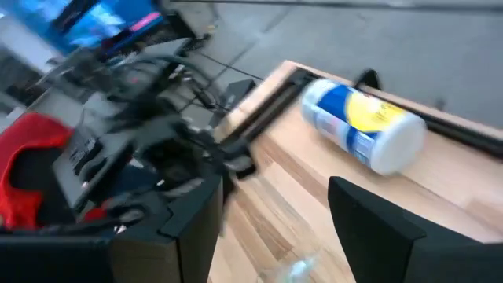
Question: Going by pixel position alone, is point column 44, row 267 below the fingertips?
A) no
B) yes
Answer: B)

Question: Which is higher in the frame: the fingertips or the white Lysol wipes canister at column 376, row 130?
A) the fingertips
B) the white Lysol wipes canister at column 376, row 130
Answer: B)

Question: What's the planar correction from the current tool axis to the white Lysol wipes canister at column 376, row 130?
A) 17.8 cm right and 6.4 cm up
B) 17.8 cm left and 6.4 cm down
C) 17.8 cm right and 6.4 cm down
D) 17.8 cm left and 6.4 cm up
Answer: C)

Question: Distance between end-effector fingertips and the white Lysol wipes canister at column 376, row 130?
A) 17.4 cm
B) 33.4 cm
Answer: B)

